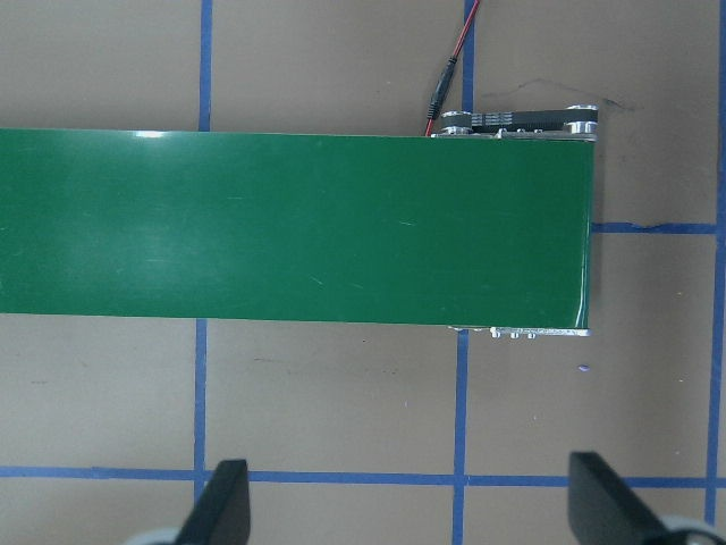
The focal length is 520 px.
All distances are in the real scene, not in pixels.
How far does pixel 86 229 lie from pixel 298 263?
17.4 cm

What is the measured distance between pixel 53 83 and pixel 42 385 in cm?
28.2

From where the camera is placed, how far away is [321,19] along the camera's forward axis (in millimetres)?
481

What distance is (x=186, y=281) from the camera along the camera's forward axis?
1.394 ft

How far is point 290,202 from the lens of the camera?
42.2cm

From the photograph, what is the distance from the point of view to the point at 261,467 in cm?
49.3

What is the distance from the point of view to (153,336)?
49.0 cm

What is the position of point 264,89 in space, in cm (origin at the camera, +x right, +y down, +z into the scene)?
(-9.5, -16.8, 48.3)

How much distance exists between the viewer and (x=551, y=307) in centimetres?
42.2

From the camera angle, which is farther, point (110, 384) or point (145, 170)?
point (110, 384)

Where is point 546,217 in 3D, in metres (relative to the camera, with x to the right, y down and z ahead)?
(0.143, -0.044, 0.420)

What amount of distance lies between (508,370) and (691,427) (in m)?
0.18

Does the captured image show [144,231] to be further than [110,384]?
No

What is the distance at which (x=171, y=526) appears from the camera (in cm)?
49.5

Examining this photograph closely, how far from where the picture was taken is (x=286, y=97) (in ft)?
1.59

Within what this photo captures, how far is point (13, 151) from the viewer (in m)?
0.42

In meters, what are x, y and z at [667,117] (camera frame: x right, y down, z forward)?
(0.276, -0.142, 0.482)

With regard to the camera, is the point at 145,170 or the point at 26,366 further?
the point at 26,366

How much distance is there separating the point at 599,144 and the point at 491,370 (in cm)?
23.1

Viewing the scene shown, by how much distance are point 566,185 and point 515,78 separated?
0.13 meters

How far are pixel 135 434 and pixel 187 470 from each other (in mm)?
60
